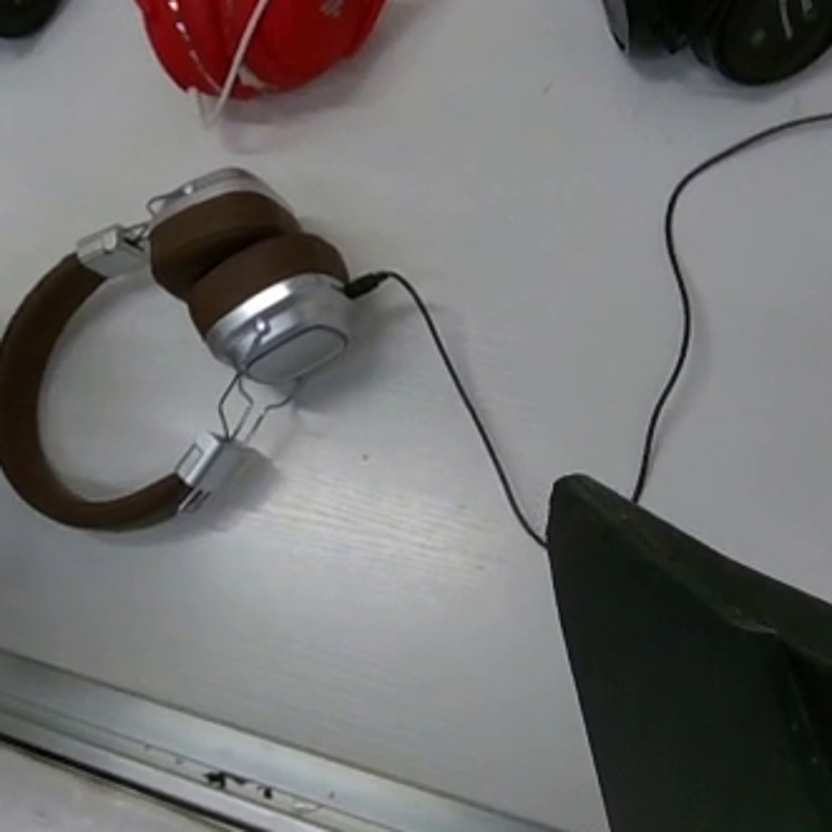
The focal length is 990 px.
For someone opposite the camera, to bring the headphones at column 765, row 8 closer to the brown headband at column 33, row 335, should I say move it to your left or right?
right
If this image were projected onto a thin translucent screen, which side of the headphones would the brown headband seem to be on, left or right, to someone standing behind the screen?
right
